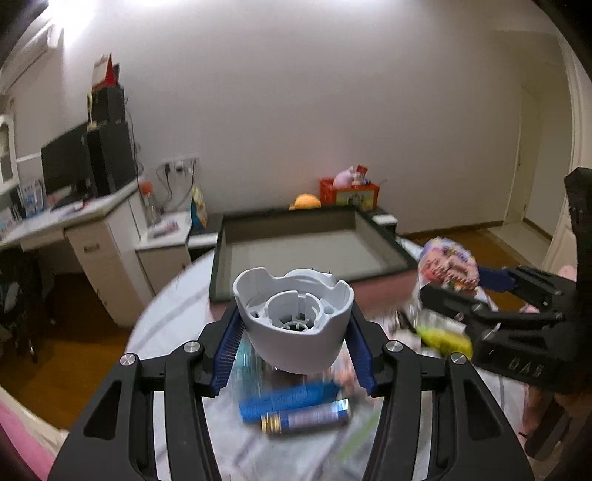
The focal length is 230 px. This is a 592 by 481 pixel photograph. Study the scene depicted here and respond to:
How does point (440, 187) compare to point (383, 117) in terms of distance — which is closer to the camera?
point (383, 117)

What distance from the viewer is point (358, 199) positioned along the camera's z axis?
1.296 m

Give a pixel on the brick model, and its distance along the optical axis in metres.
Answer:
(449,265), 0.130 metres

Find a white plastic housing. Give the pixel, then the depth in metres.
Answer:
(293, 318), 0.119 metres

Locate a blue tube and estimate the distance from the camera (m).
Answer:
[291, 399], 0.177 m

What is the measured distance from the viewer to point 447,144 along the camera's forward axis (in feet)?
4.768

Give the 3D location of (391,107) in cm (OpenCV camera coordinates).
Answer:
(69.2, -92.8, 124.7)

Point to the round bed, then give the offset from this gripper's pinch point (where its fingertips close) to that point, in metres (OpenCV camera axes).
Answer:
(173,307), offset (-0.170, 0.058, 0.162)

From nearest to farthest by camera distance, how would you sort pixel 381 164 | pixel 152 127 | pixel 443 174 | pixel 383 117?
1. pixel 152 127
2. pixel 383 117
3. pixel 381 164
4. pixel 443 174

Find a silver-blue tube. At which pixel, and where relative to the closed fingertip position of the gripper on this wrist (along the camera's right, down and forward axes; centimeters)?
(306, 420), offset (1.5, 11.8, 2.3)

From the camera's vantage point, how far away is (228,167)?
1.257m

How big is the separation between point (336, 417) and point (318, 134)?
1383mm

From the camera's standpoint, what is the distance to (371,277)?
26.4 cm

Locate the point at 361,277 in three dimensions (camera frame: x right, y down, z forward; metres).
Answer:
(0.085, 0.041, 0.261)

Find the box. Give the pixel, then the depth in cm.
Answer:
[306, 252], 41.3 cm

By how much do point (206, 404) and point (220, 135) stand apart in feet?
4.237

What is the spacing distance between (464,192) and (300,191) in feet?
5.538

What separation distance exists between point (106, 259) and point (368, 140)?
165.7 centimetres

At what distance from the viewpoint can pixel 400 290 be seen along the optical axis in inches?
11.32

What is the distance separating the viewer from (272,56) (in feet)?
3.187

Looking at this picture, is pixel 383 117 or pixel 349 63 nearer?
pixel 349 63

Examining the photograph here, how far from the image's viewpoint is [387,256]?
1.158ft

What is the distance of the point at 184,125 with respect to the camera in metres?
1.074
